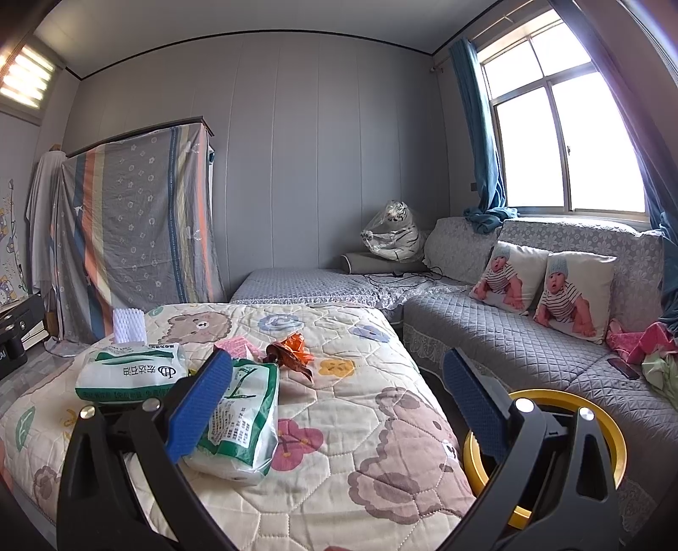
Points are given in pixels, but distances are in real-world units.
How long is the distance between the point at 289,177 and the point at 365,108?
1030 millimetres

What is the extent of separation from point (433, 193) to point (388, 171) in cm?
52.7

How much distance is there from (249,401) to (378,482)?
15.5 centimetres

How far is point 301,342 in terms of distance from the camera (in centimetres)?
43.7

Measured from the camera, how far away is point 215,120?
184.3 cm

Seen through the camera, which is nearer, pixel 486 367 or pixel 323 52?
pixel 486 367

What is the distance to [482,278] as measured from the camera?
1315 millimetres

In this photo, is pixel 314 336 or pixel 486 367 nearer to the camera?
pixel 314 336

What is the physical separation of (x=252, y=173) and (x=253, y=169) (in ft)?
0.105

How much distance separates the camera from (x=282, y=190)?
2.119 meters

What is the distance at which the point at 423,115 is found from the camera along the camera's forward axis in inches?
89.04

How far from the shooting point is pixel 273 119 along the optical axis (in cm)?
197.0

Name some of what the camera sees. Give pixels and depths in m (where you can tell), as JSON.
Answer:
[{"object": "orange wrapper", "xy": [296, 347]}, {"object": "pink box", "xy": [237, 344], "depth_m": 0.415}, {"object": "yellow bin", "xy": [547, 456]}, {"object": "grey sofa", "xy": [500, 339], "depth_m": 0.745}]

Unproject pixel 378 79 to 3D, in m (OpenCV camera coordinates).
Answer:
(0.398, -2.005, 2.085)

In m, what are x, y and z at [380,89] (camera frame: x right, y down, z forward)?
(0.414, -1.871, 2.116)

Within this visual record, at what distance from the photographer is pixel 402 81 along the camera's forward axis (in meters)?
2.138

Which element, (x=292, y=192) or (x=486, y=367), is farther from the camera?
(x=292, y=192)

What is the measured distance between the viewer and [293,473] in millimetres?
198
